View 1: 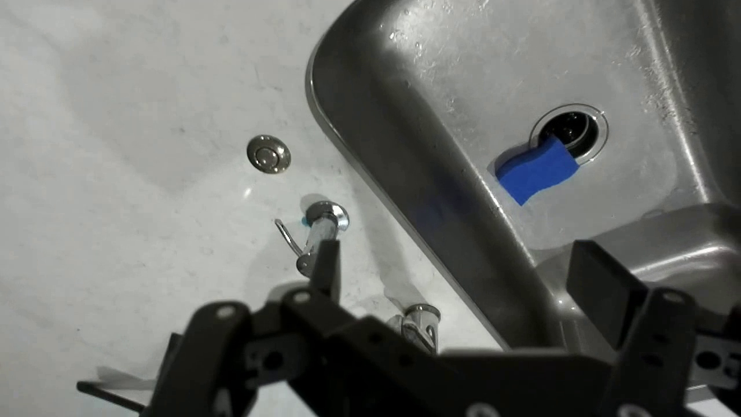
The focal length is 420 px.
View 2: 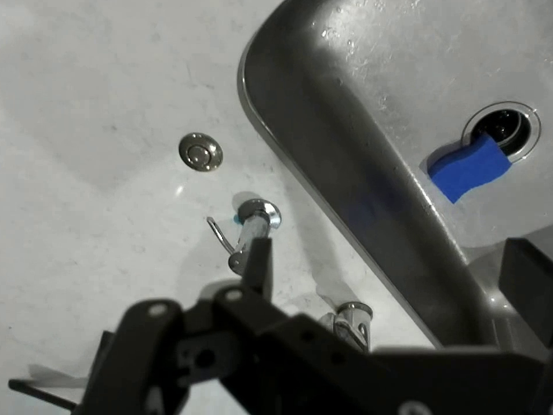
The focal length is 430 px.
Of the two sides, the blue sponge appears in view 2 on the right.
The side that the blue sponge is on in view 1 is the right.
